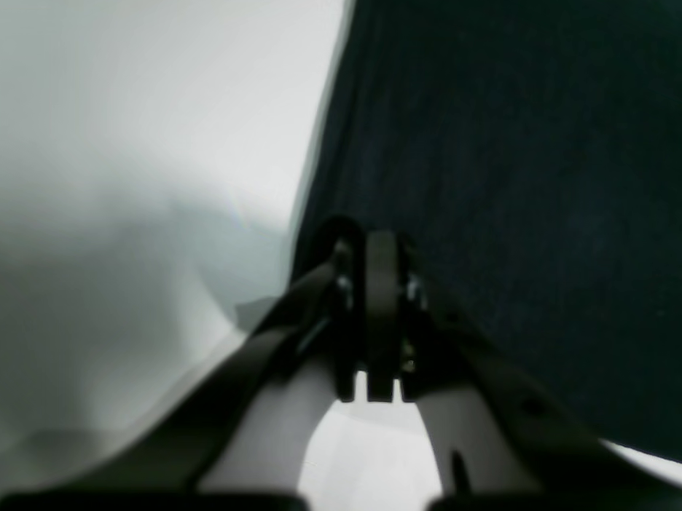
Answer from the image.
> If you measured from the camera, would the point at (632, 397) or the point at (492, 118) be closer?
point at (632, 397)
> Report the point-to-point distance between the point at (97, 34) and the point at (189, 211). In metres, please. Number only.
0.108
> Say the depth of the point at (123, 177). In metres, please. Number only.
0.195
